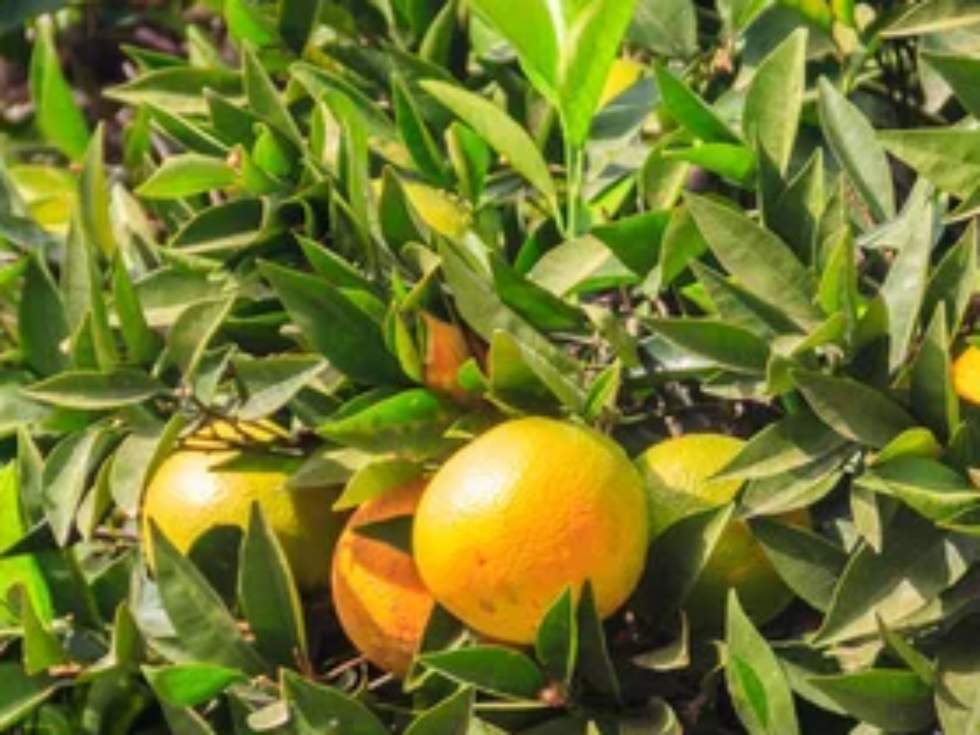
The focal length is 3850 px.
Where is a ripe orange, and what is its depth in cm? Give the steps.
Position in the image: (533, 526)
Opposite edges: (421, 568), (642, 481)
Size in pixels = √((642 - 421)² + (568 - 481)²) = 238 px
Actual size ≈ 7.4 cm
Distance from the camera = focal length × actual size / size in pixels = 3850 × 7.4 / 238 = 119.7 cm
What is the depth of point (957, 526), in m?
1.16
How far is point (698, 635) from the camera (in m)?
1.25
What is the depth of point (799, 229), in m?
1.24
